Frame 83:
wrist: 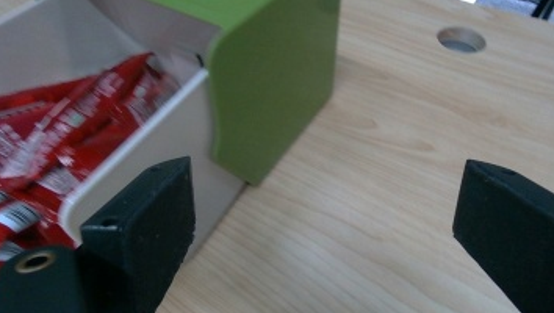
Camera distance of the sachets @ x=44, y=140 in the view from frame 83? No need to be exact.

About 167 millimeters.

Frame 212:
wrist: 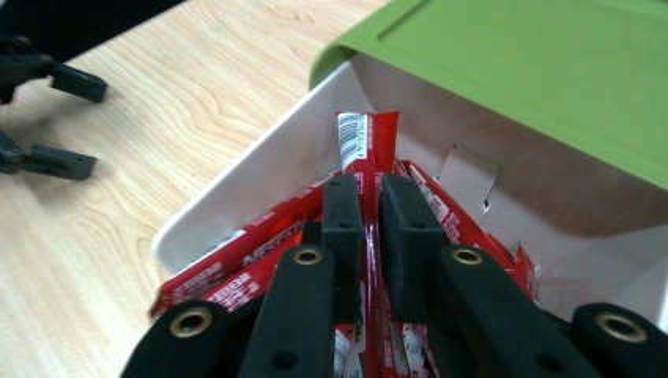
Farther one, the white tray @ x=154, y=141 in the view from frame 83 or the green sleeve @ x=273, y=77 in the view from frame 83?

The green sleeve.

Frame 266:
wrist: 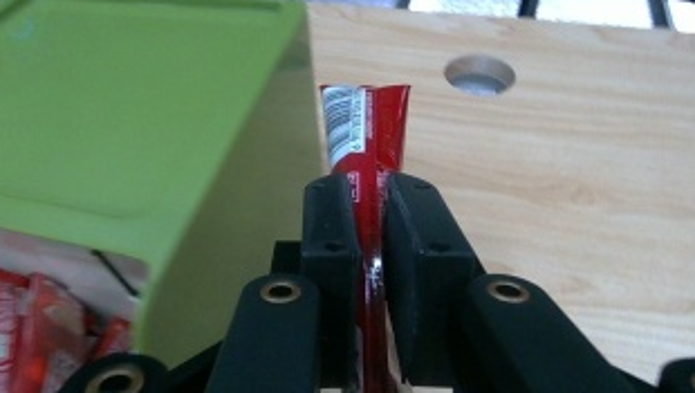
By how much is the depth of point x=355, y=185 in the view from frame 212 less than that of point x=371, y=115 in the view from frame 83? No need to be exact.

197 millimeters.

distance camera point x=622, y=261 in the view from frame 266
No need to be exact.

About 253 millimeters.

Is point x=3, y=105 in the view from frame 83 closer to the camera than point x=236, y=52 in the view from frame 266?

Nope.

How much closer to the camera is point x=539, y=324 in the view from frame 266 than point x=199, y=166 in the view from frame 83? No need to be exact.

118 millimeters.

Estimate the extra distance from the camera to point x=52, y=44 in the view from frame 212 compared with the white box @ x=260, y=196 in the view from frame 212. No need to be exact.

About 330 millimeters.

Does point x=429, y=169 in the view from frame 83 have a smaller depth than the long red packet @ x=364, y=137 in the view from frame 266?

Nope.

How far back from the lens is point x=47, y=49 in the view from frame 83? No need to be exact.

About 221 millimeters.

